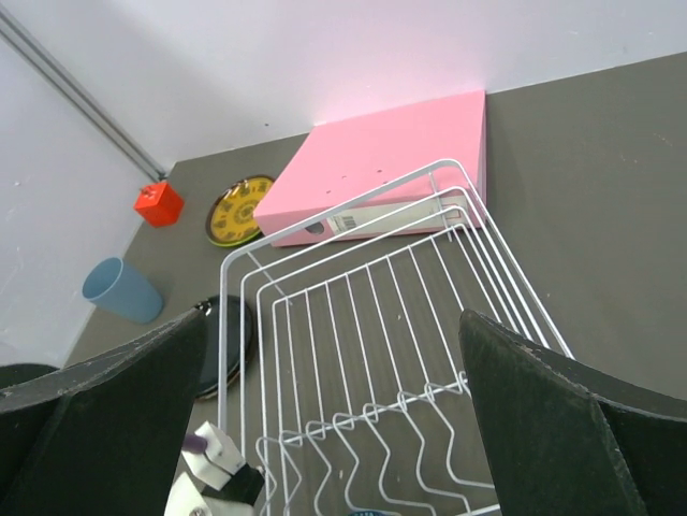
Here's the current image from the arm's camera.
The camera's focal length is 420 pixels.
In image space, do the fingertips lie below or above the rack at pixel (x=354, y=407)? Above.
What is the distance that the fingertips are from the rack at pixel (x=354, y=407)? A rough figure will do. 35 centimeters.
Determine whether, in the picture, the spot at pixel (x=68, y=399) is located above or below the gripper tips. Below.
